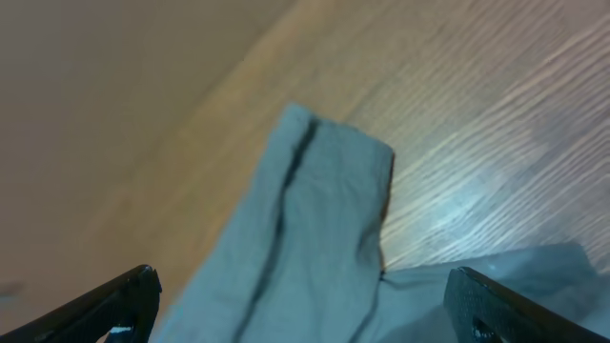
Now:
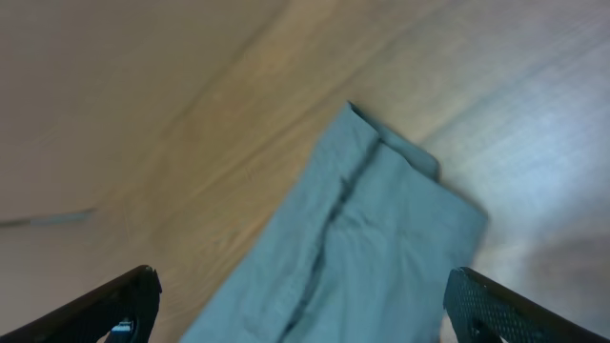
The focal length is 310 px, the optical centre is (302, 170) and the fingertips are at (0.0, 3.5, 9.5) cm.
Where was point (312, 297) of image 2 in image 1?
[276, 264]
